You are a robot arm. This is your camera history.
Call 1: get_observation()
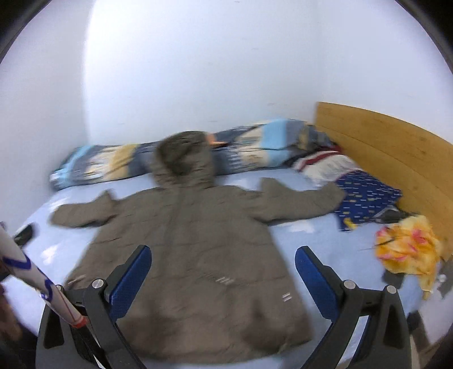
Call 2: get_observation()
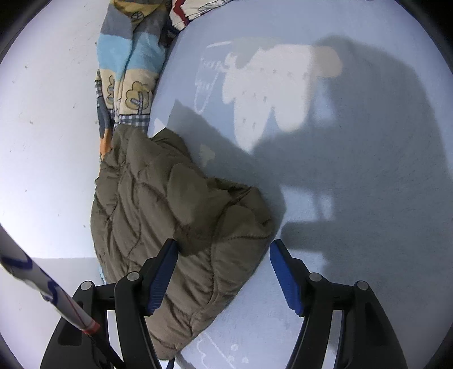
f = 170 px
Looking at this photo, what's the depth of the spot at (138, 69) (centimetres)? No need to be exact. 33 centimetres
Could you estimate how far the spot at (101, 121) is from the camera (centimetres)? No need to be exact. 48 centimetres
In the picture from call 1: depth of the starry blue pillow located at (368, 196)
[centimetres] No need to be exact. 49 centimetres
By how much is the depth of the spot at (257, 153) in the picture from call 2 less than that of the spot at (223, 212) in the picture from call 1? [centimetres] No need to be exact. 39 centimetres
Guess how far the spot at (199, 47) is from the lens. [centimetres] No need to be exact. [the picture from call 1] 88 centimetres
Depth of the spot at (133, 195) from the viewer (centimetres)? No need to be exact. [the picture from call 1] 64 centimetres
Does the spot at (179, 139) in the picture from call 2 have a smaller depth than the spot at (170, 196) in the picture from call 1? yes
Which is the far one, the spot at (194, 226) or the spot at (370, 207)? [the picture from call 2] the spot at (194, 226)
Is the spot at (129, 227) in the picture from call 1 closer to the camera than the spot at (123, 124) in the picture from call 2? no
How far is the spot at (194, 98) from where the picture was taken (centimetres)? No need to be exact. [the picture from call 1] 109 centimetres
